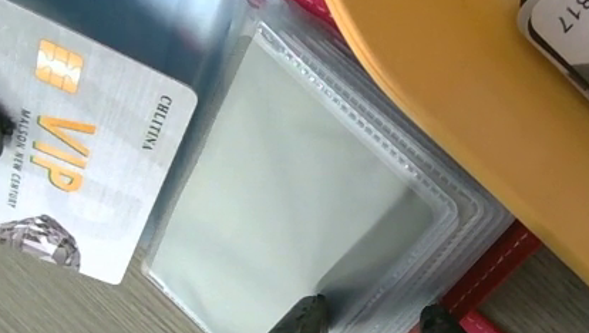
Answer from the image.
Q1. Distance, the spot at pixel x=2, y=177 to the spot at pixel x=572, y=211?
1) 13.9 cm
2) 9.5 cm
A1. 1

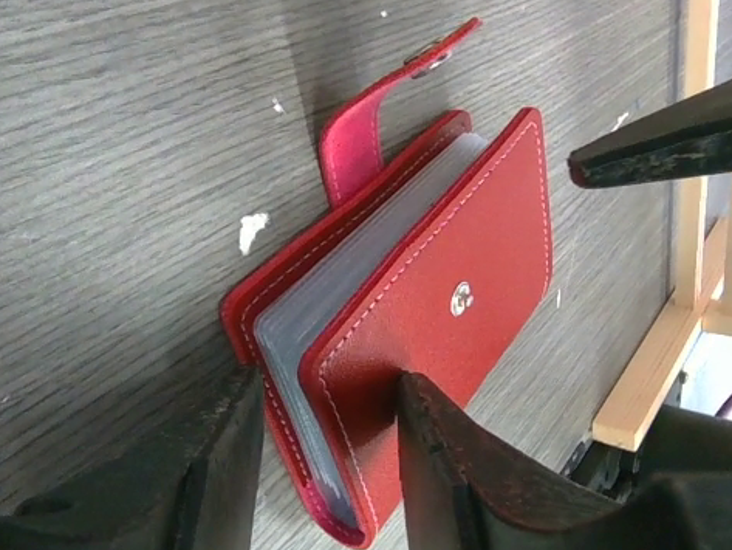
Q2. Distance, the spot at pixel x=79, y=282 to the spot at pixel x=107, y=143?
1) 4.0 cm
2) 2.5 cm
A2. 2

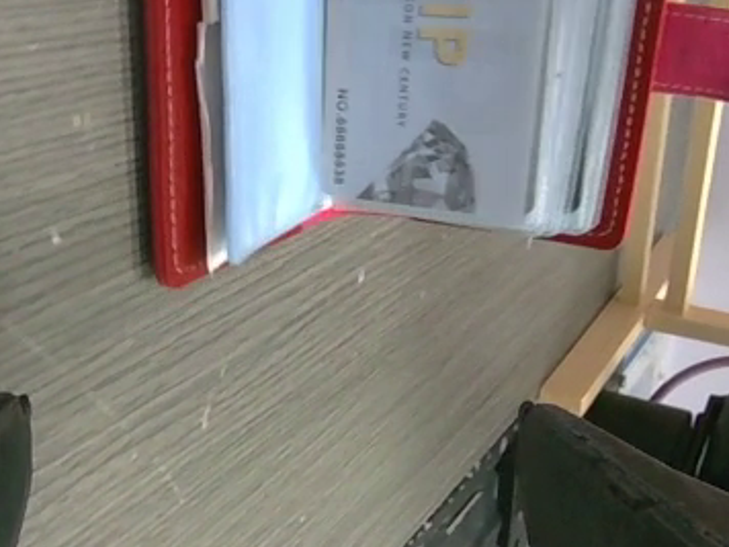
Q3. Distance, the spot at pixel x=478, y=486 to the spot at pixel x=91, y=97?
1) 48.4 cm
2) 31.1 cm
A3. 2

